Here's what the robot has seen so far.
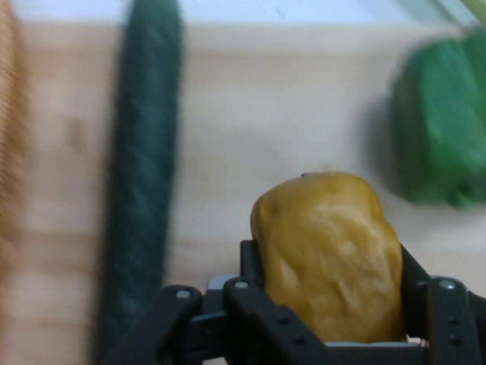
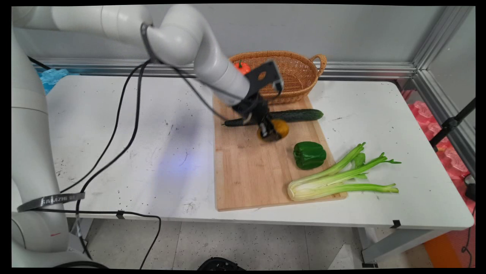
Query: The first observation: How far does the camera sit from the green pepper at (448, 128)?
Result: 0.229 m
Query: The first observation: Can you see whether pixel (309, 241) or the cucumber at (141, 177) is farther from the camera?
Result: The cucumber at (141, 177)
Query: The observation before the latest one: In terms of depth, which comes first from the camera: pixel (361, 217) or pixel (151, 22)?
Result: Pixel (361, 217)
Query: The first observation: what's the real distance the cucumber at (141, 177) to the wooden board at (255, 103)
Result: 0.085 m
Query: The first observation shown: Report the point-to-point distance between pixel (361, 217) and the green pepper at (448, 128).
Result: 0.100 m
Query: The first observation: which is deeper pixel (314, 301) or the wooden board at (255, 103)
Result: The wooden board at (255, 103)
